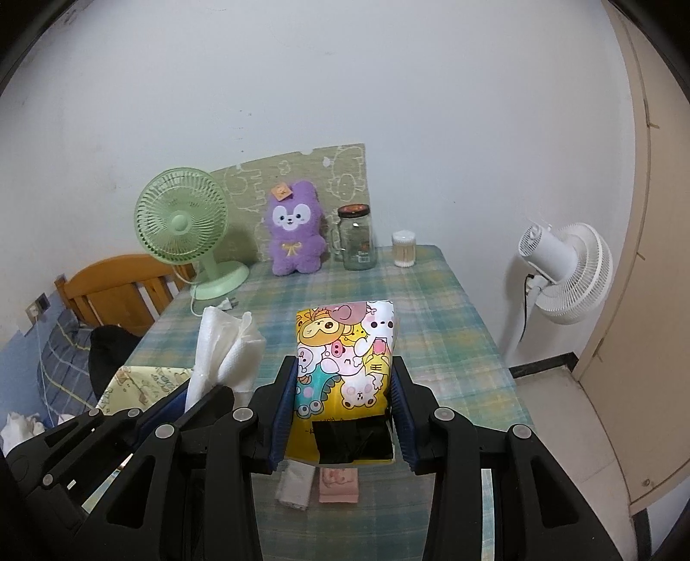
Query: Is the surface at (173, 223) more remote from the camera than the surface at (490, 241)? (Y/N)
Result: N
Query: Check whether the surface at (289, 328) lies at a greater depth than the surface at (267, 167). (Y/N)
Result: N
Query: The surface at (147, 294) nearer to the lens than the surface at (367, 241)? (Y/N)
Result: N
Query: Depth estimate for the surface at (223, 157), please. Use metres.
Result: 0.563m.
